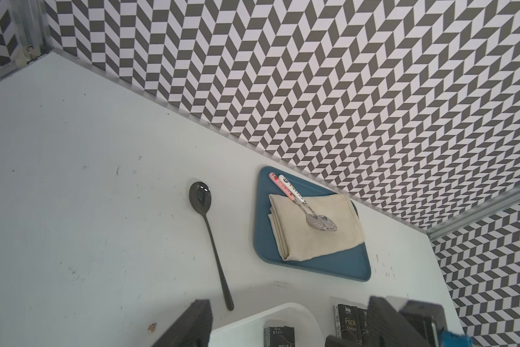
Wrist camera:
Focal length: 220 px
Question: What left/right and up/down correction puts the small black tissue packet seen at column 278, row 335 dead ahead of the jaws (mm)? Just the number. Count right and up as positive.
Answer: [6, -279]

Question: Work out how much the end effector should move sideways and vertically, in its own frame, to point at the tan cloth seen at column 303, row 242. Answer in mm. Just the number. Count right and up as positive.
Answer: [61, -244]

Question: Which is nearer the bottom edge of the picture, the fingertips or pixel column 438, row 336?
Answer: Pixel column 438, row 336.

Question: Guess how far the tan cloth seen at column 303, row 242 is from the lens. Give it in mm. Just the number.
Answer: 466

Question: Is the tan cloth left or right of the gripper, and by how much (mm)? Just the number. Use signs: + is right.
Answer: 61

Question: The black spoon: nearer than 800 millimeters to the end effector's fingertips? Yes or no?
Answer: Yes.

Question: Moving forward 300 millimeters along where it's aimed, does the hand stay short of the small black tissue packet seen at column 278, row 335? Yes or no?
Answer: No.

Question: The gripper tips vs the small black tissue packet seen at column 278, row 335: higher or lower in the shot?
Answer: Higher.

